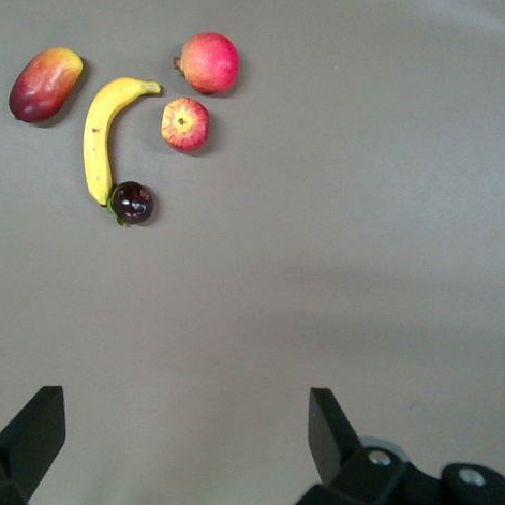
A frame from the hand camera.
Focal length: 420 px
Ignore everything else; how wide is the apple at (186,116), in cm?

It measures about 6.3 centimetres.

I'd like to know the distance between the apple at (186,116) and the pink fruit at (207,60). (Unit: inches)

Just about 3.0 inches.

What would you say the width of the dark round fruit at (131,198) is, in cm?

5.8 centimetres wide.

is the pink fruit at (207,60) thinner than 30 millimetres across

No

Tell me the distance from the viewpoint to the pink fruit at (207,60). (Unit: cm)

The camera is 53.6 centimetres from the pink fruit at (207,60).

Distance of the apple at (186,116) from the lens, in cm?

Estimated at 55.0 centimetres.

